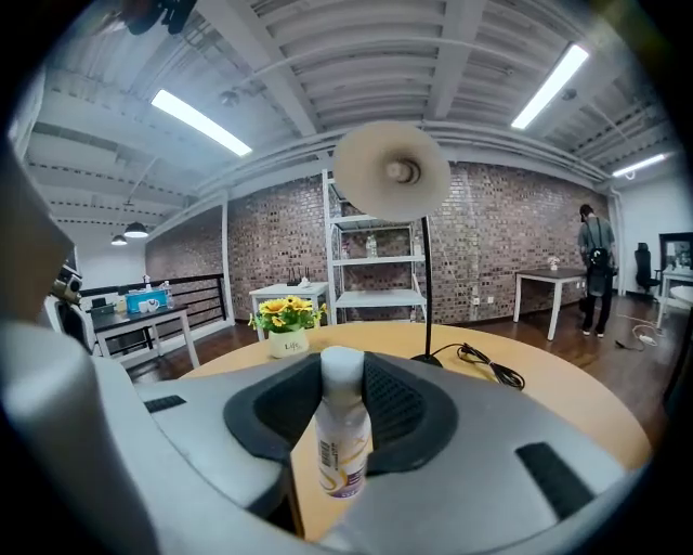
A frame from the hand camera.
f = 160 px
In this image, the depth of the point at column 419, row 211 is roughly 221 mm.
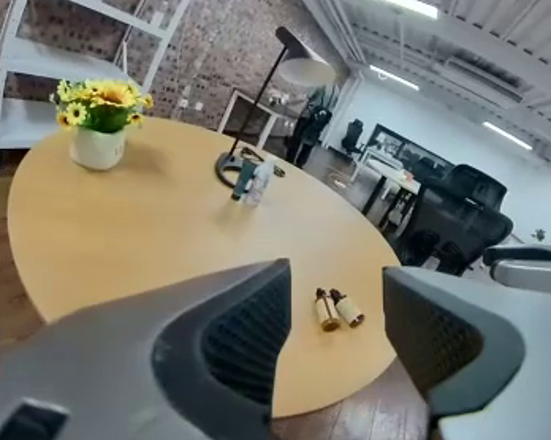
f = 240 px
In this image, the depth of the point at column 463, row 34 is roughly 1768 mm.
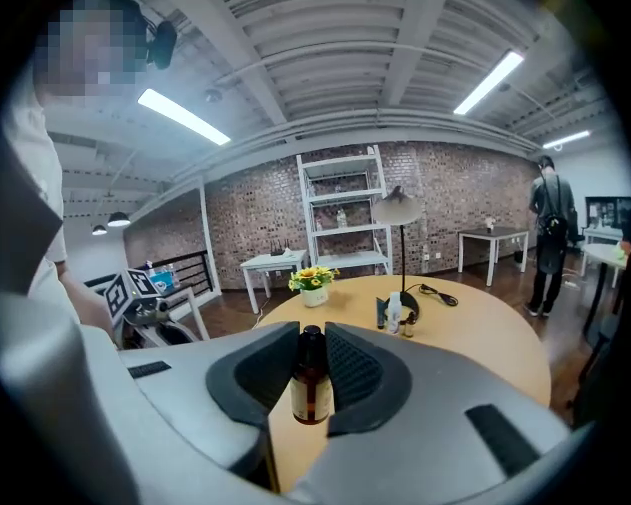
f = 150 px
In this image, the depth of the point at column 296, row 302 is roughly 747 mm.
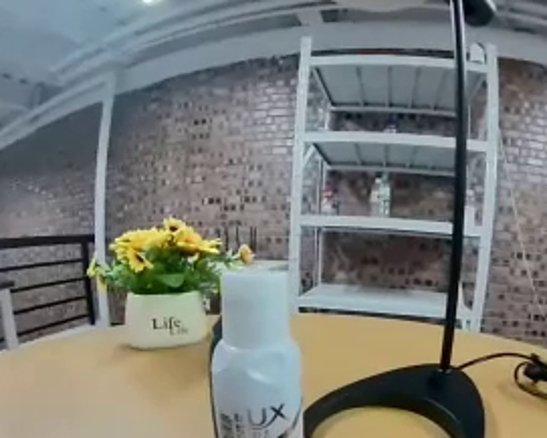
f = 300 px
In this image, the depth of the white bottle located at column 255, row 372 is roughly 109 mm.
